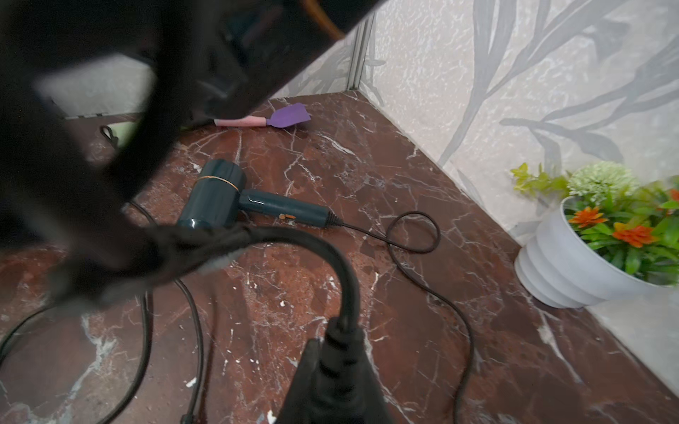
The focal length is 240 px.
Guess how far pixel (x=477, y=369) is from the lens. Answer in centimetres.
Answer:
29.0 cm
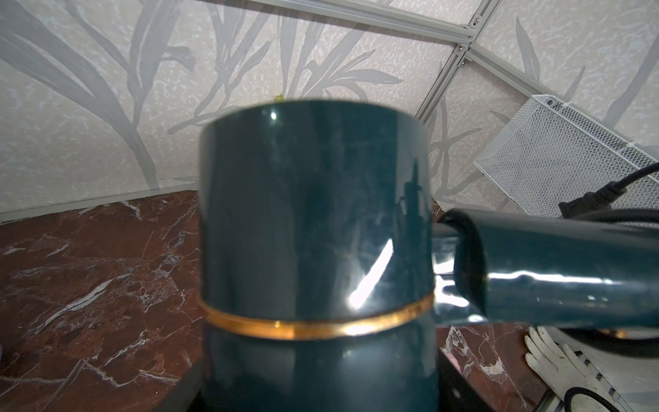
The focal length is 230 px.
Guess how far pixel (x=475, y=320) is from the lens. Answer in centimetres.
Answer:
6.4 cm
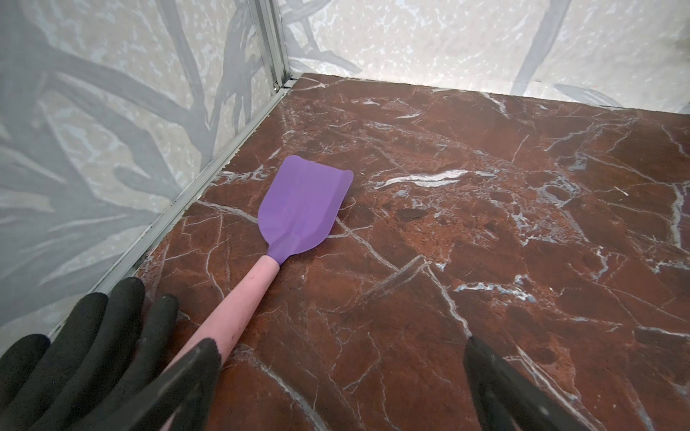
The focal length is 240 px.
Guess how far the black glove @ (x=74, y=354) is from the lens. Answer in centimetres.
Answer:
13.9 cm
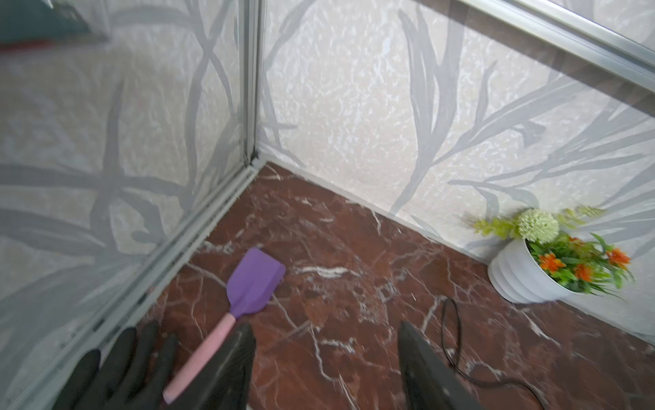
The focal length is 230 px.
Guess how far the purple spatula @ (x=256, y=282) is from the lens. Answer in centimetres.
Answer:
36.1 cm
